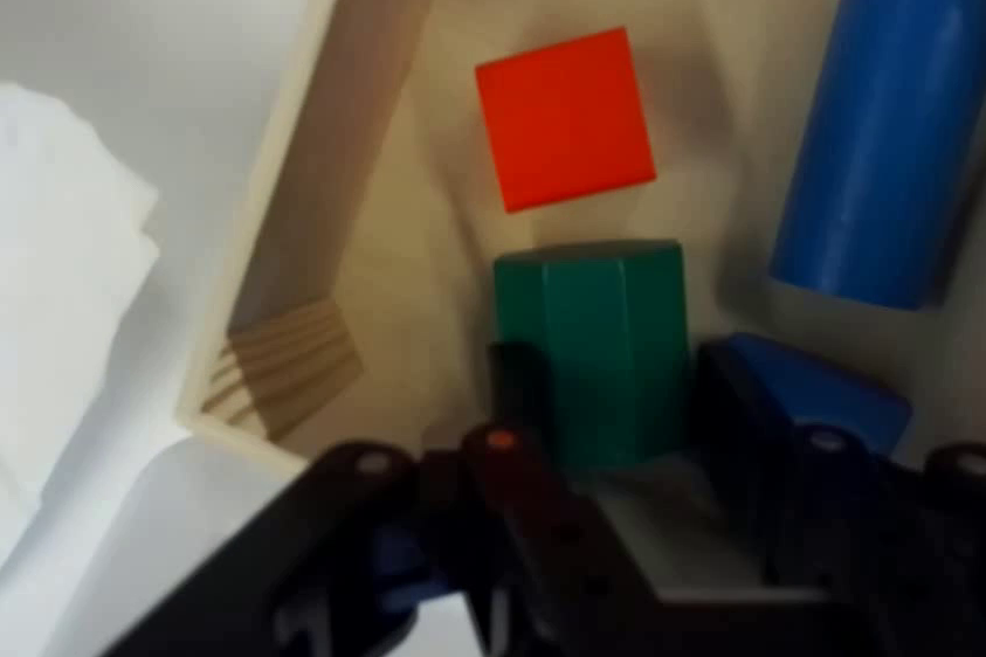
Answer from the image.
1. If this photo were rotated 90 degrees counterclockwise, would the red block at pixel (x=566, y=122) be above or below the blue cylinder at pixel (x=893, y=133)?
[1] above [2] below
2
2. Between the green block at pixel (x=599, y=352) and the blue cylinder at pixel (x=893, y=133), which would max() with key set to pixel x return, the blue cylinder at pixel (x=893, y=133) or the green block at pixel (x=599, y=352)?
[1] the green block [2] the blue cylinder
2
3. When a scanner sweeps this picture from top to bottom, does it reach the blue cylinder at pixel (x=893, y=133) later than the green block at pixel (x=599, y=352)?
[1] yes [2] no
2
4. Suppose two grippers wait at opposite side edges of the image. Which one, left or right, has the shorter reach to the box at pixel (x=321, y=212)?
[1] right [2] left
2
